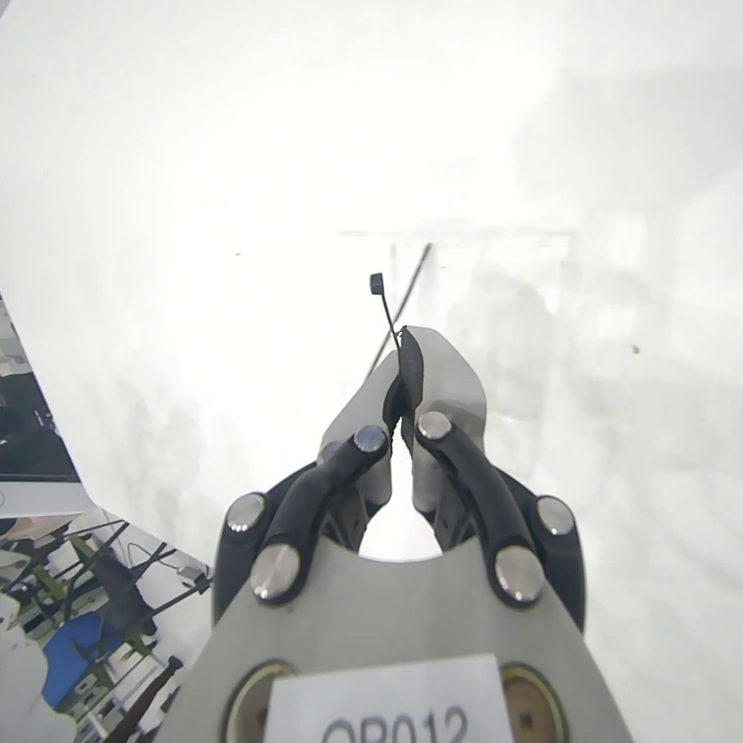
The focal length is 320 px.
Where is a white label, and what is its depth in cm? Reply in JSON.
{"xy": [451, 700], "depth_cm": 4.4}
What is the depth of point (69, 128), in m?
0.267
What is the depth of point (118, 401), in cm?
38.7
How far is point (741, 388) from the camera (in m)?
0.124
